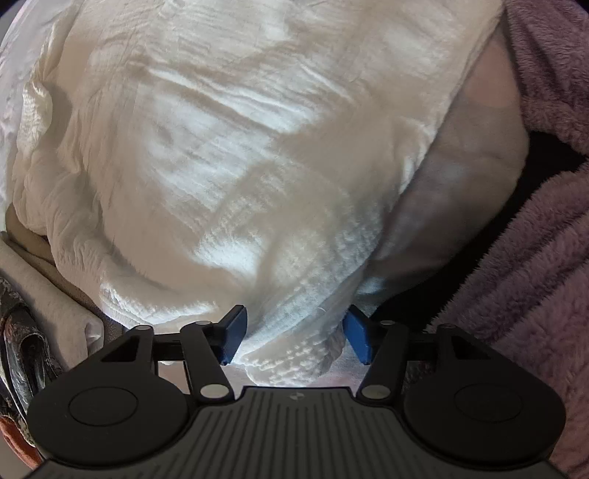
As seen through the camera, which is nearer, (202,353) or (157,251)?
(202,353)

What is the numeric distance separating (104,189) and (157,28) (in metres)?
0.120

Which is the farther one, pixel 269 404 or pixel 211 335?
pixel 211 335

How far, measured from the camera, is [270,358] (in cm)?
13.8

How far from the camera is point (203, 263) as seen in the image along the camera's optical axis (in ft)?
0.485

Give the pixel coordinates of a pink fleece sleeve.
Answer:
[533, 258]

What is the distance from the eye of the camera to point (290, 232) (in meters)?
0.138

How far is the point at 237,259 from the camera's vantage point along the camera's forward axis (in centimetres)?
14.5

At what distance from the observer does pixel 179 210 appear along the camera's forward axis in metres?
0.150

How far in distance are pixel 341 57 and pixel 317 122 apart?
0.042 m

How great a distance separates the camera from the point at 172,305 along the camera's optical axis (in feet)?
0.491

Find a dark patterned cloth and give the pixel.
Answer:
(21, 331)

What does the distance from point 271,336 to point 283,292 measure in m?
0.025

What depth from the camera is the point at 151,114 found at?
0.464ft

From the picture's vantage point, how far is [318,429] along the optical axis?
0.160ft

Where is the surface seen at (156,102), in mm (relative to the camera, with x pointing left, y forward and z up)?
(87, 139, 90)

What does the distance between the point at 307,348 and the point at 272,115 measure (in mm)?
123

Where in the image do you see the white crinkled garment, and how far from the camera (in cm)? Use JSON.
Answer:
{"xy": [228, 154], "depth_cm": 14.0}

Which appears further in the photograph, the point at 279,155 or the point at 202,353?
the point at 279,155

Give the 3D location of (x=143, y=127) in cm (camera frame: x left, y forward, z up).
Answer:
(9.6, 14.4, 7.5)
